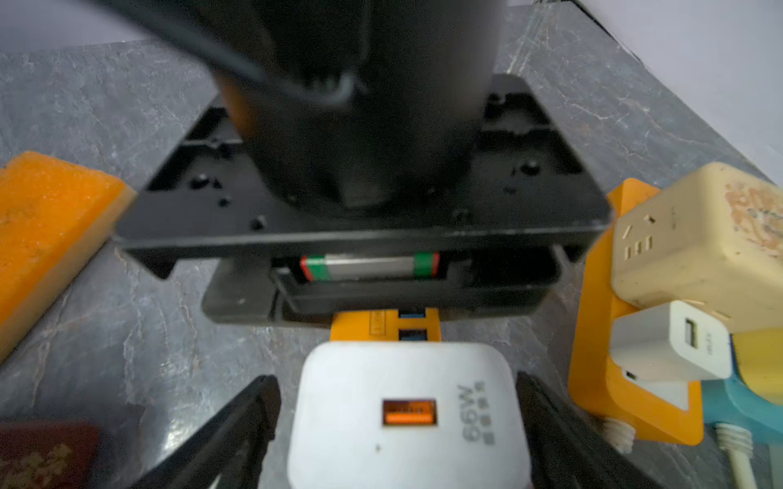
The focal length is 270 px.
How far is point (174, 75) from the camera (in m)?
0.254
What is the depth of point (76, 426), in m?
0.118
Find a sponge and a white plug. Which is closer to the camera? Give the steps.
Sponge: at (80, 208), depth ≈ 16.8 cm
White plug: at (670, 342), depth ≈ 11.9 cm
Comparison: 11.9 < 16.8
Closer: white plug
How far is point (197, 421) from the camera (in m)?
0.140
